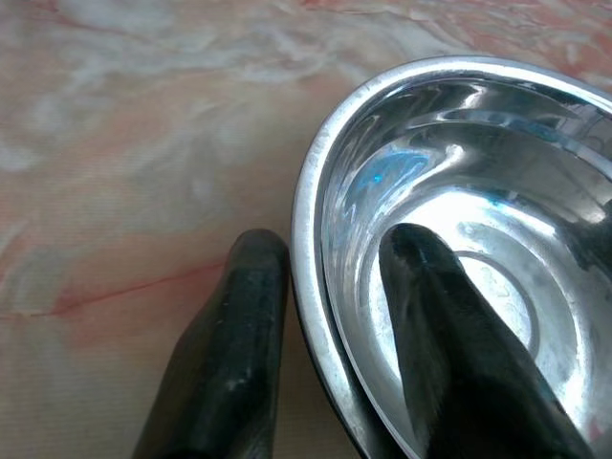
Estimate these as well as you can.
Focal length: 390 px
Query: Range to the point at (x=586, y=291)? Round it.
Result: 15 cm.
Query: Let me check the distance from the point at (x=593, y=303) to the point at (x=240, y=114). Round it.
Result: 16 cm.
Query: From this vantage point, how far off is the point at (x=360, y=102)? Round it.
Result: 11 cm.
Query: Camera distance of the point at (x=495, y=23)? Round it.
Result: 25 cm.
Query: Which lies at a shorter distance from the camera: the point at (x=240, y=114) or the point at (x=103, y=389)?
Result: The point at (x=103, y=389).
